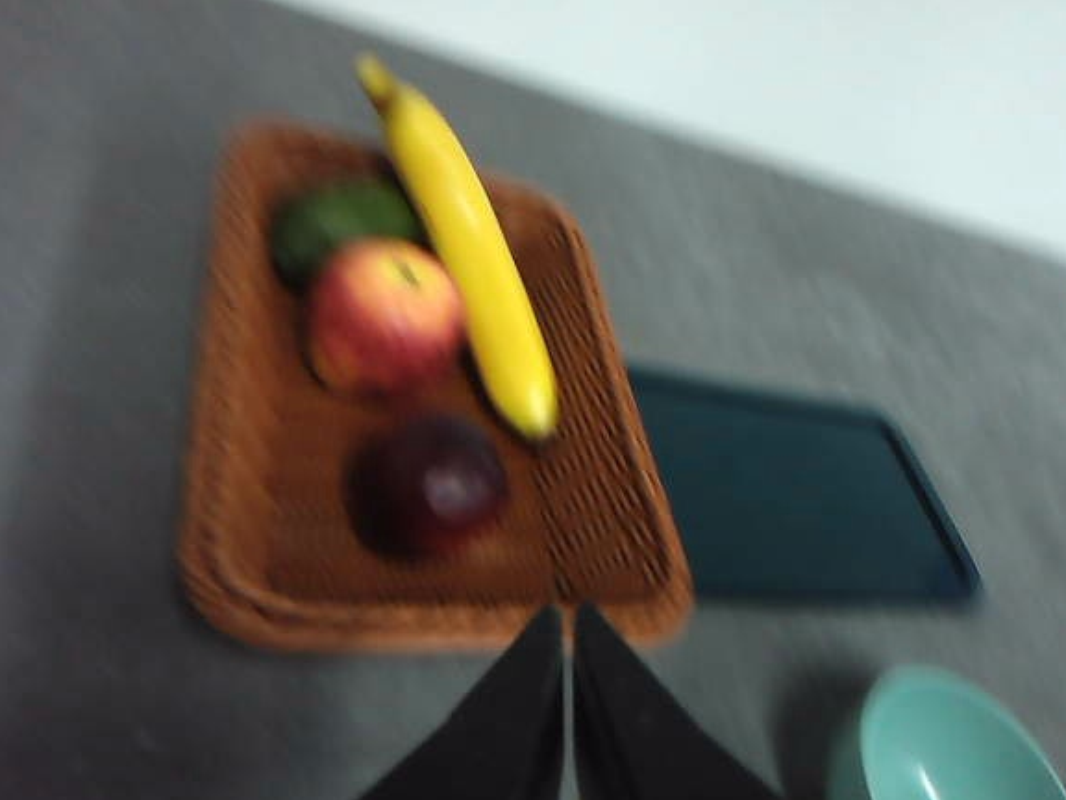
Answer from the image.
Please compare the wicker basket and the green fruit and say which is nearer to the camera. The wicker basket.
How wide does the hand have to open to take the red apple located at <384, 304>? 2.7 inches.
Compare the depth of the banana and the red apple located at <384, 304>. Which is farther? The banana.
